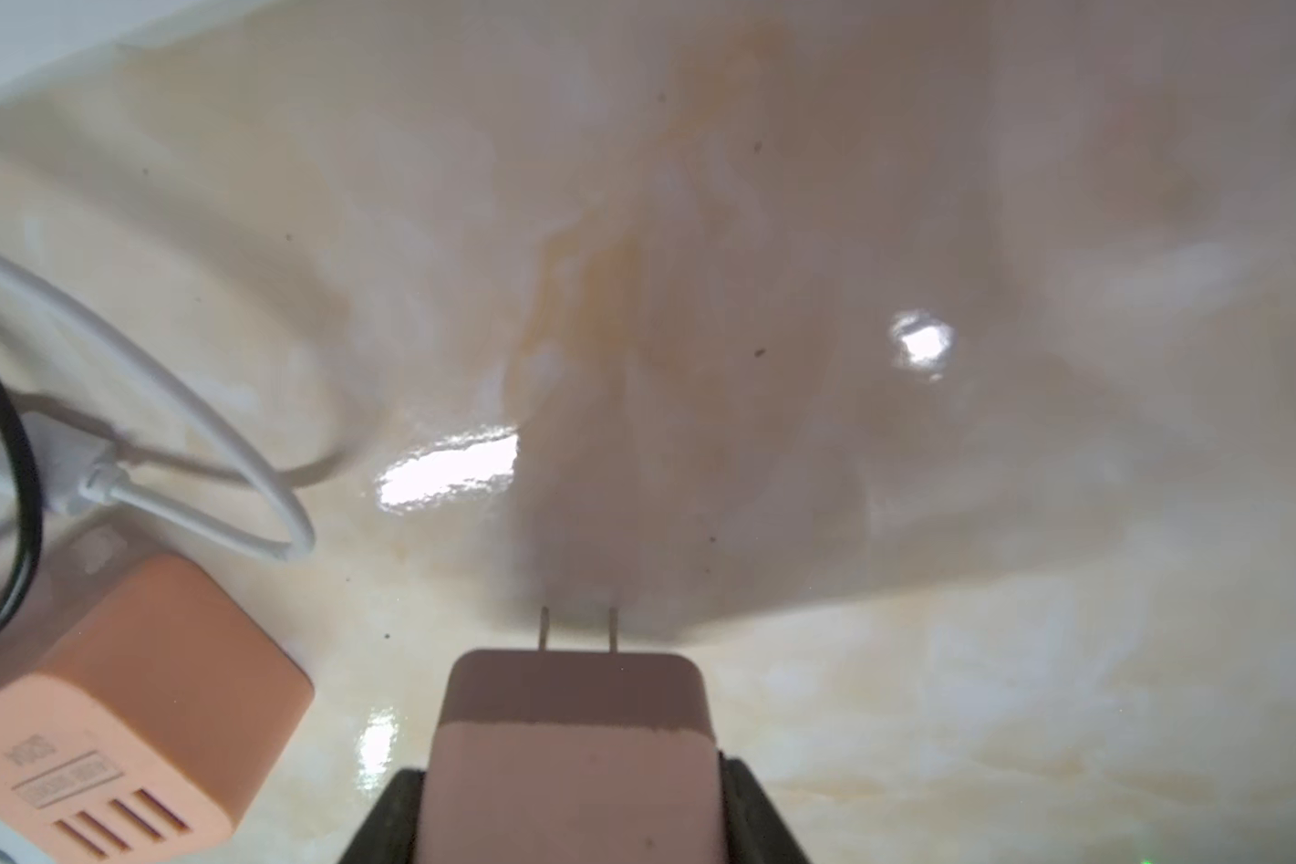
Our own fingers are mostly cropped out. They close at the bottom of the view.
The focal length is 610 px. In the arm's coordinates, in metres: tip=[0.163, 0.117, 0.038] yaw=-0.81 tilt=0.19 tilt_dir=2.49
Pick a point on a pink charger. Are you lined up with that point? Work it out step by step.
Pink charger: at (571, 838)
Going straight down, the gripper lands at: (596, 644)
Gap right in the picture ≈ 0.003 m
Gap up in the picture ≈ 0.013 m, after correcting for the viewing angle (in raw pixels, the point is below the landing spot)
Picture right, in the arm's axes = (cos(yaw), sin(yaw)) = (cos(-0.81), sin(-0.81)) = (0.689, -0.724)
Picture up, in the arm's axes = (-sin(yaw), cos(yaw)) = (0.724, 0.689)
Move = gap right × picture right + gap up × picture up = 0.003 × (0.689, -0.724) + 0.013 × (0.724, 0.689) = (0.011, 0.007) m
Goal = tip + move = (0.163, 0.117) + (0.011, 0.007) = (0.174, 0.124) m
Length of the move = √(0.011² + 0.007²) = 0.013 m
Lined up (within 0.02 m)? 0.013 < 0.02, so yes
